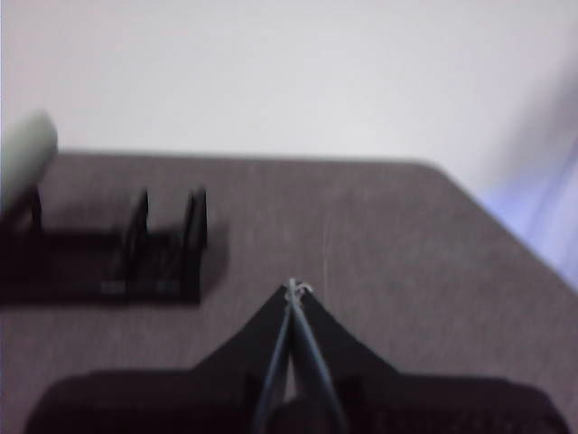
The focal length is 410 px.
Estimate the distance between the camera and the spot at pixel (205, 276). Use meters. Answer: 0.451m
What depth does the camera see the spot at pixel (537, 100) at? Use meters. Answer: 0.793m
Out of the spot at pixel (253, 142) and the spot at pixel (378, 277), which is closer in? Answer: the spot at pixel (378, 277)
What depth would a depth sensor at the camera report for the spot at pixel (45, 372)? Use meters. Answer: 0.325m
